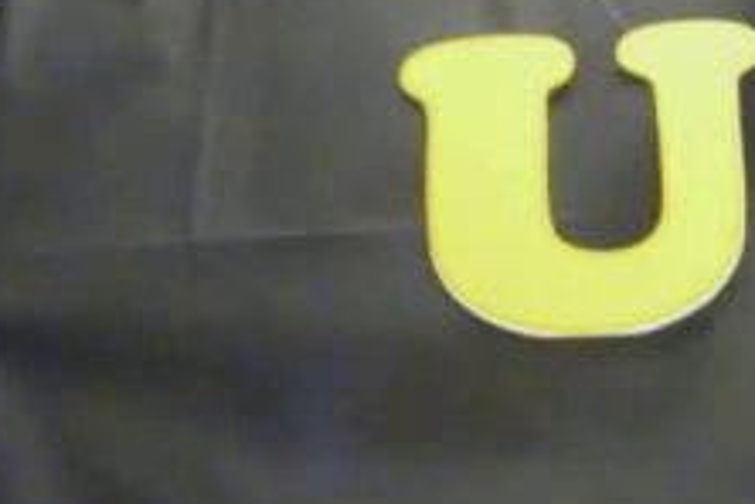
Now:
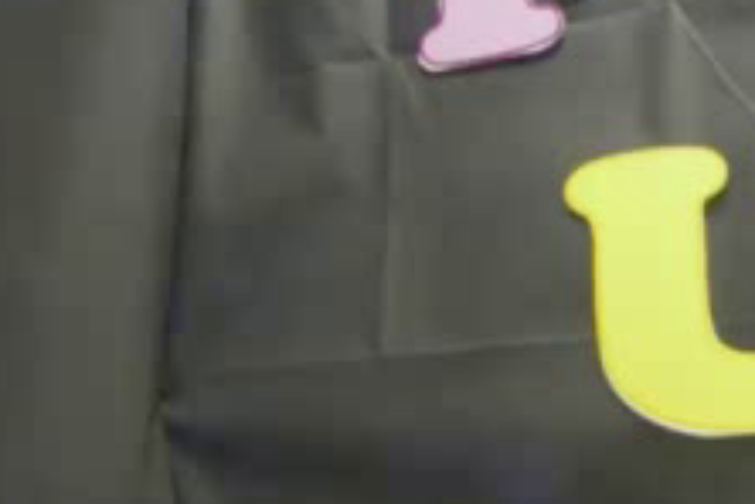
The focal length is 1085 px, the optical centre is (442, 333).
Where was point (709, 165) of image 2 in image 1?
[555, 55]
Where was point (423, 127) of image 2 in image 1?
[250, 5]
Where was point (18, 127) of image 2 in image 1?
out of view
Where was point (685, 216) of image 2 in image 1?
[527, 106]
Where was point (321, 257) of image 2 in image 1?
[129, 136]
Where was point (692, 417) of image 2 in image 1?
[525, 315]
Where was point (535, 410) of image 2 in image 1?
[355, 305]
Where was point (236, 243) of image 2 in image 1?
[38, 120]
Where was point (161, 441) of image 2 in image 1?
out of view
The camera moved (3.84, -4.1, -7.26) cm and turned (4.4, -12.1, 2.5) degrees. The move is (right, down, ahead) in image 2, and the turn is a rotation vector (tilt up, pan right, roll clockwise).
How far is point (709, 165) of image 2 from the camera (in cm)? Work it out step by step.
Same point in image 1: (555, 55)
Lens distortion: too large to triangulate
Estimated depth ≈ 106.5 cm
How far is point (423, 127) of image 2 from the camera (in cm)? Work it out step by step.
Same point in image 1: (250, 5)
Lens distortion: too large to triangulate
Estimated depth ≈ 123.5 cm
